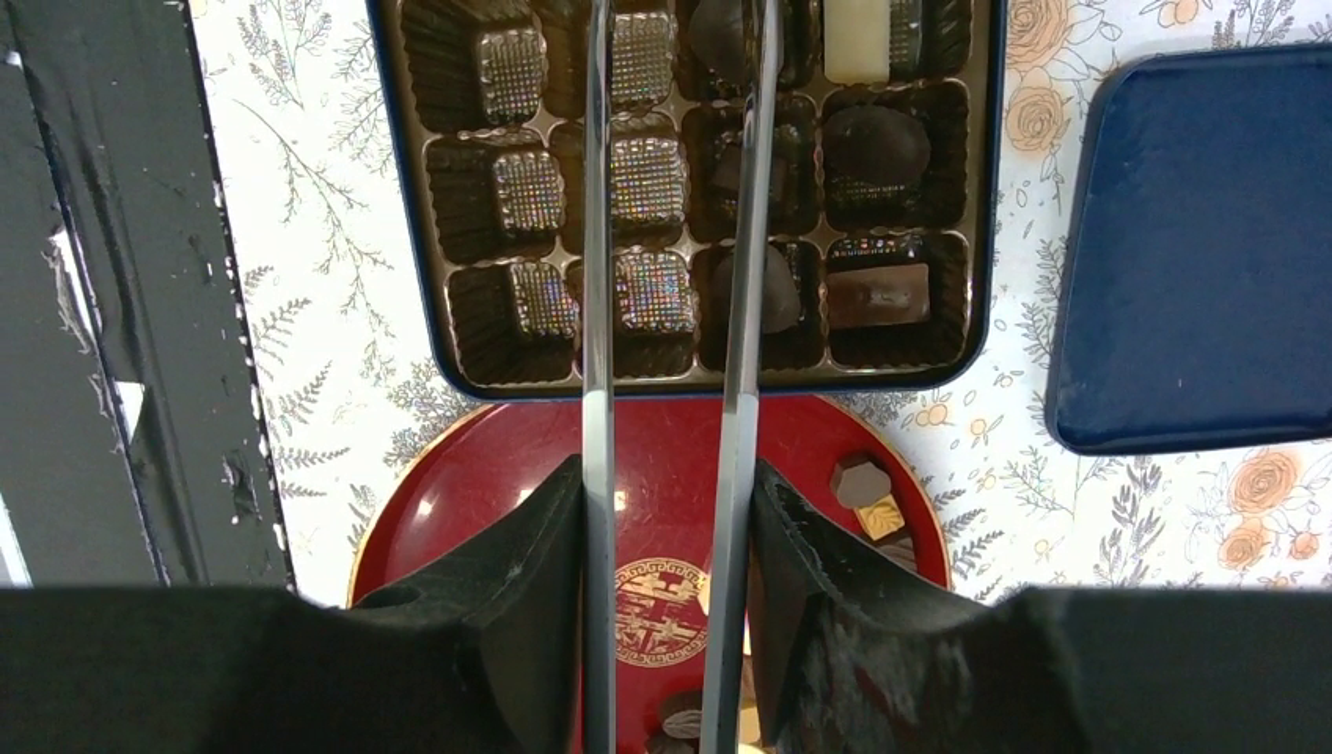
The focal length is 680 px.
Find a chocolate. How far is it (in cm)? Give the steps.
Location: (875, 140)
Edges: (823, 146), (929, 146)
Apparent size = 929 - 823 = 106 px
Real size: about 3.1 cm
Distance = focal length * real size / apparent size = 680 * 3.1 / 106 = 19.9 cm
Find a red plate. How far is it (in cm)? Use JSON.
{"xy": [487, 462], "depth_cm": 32.6}
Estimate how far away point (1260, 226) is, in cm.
32.1
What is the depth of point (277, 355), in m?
0.30
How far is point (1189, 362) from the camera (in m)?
0.34
